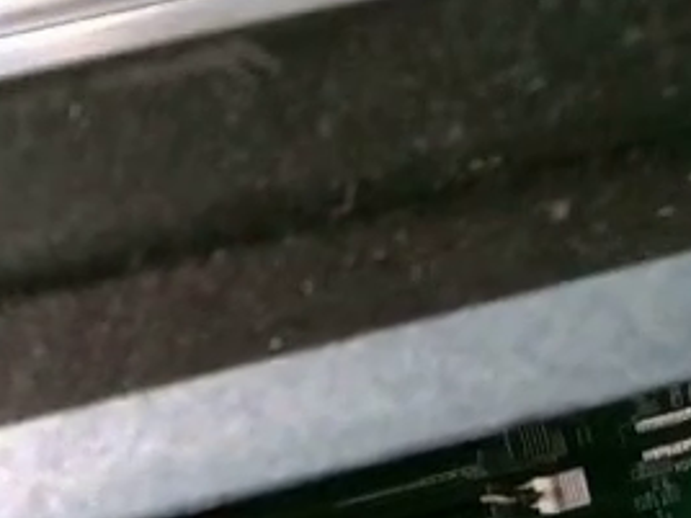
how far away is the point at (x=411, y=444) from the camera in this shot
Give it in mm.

I'd say 42 mm.

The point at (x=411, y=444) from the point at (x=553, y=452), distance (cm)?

Close to 16.0 cm.

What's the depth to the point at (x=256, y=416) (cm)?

Depth: 4.1 cm.

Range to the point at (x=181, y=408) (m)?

About 0.040 m.

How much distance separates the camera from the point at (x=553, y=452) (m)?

The camera is 0.196 m from the point at (x=553, y=452).

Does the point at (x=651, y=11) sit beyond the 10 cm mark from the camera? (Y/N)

N.

